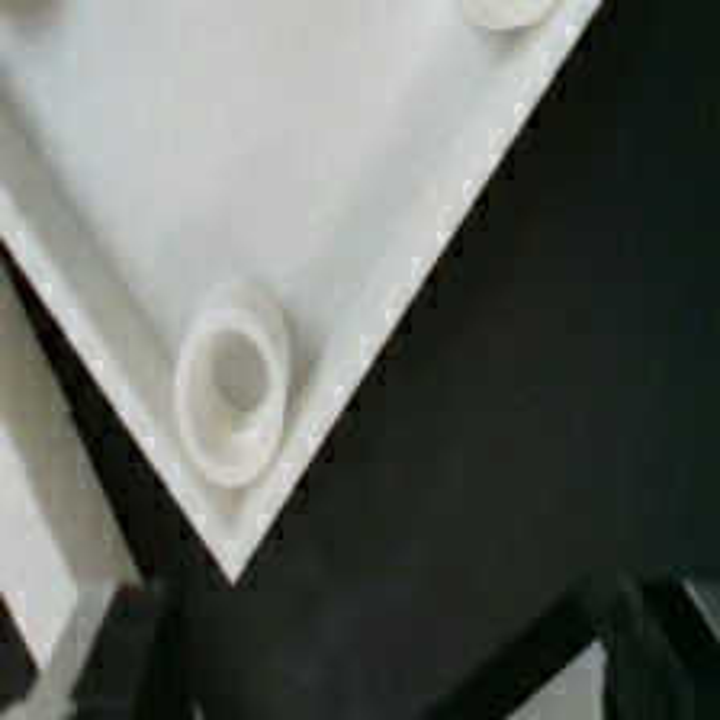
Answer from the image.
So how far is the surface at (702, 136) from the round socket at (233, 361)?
It comes to 173 mm.
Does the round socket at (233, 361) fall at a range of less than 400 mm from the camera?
Yes.
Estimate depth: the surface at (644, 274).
I'd estimate 188 mm.
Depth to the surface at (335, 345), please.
It's roughly 172 mm from the lens.
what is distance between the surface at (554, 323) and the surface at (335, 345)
Around 82 mm.
